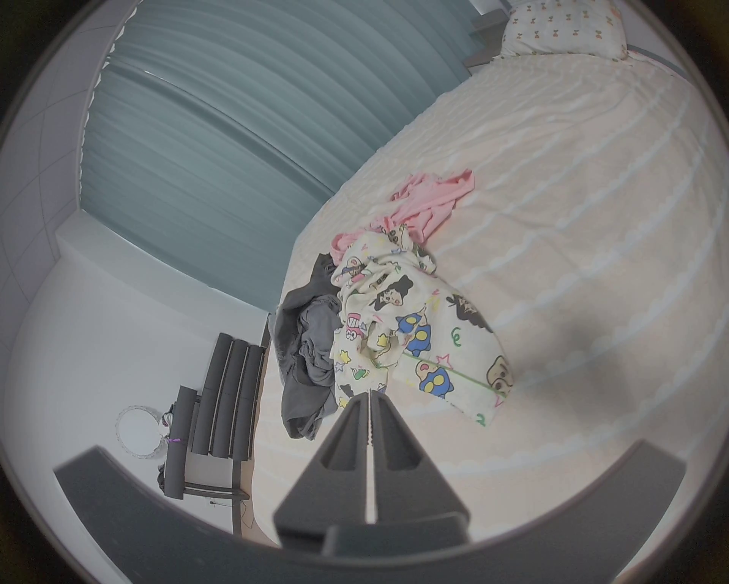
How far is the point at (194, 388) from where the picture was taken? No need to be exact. Around 152 cm.
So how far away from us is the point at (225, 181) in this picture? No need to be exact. 115 cm from the camera.
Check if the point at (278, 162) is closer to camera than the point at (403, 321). no
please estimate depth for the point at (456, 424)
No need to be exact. Somewhere near 19 cm.
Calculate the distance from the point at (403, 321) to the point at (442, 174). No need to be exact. About 37 cm.
